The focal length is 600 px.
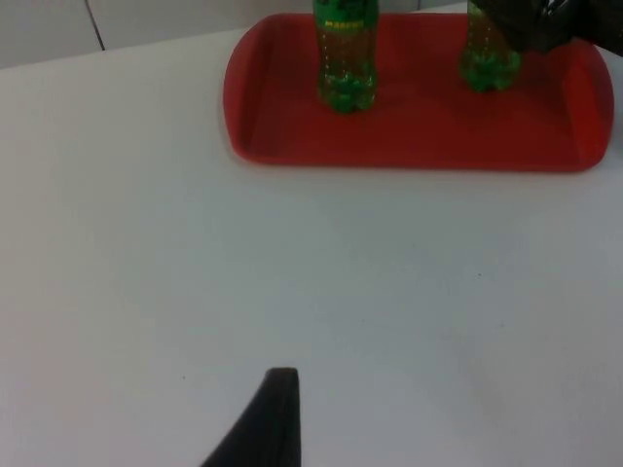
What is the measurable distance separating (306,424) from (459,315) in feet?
0.480

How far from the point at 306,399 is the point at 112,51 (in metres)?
0.506

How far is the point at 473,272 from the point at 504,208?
8.0 cm

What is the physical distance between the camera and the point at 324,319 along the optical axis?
1.529 feet

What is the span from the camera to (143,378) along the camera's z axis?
0.440 m

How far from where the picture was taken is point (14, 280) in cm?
50.2

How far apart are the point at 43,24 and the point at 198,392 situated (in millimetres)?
483

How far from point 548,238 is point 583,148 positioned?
0.115 meters

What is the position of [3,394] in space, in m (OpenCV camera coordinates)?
(-0.226, 0.109, 0.437)

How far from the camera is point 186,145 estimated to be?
0.602 metres

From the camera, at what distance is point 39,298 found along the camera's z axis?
0.490m

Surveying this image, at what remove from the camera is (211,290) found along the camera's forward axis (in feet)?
1.601

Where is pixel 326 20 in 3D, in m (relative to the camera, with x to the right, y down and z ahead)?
(0.010, -0.201, 0.540)

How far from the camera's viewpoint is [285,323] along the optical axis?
0.465 meters

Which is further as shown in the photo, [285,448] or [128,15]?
[128,15]

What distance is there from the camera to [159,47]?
71.6cm

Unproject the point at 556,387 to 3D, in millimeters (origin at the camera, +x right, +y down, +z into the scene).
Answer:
(170, 101, 424)

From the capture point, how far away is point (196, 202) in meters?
0.551

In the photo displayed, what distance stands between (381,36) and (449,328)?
39.3cm

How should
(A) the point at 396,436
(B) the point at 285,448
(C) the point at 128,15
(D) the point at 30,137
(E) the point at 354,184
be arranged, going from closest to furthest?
1. (B) the point at 285,448
2. (A) the point at 396,436
3. (E) the point at 354,184
4. (D) the point at 30,137
5. (C) the point at 128,15

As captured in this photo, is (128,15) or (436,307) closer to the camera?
(436,307)

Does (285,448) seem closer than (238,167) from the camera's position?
Yes

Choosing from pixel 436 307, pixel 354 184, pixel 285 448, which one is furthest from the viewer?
pixel 354 184
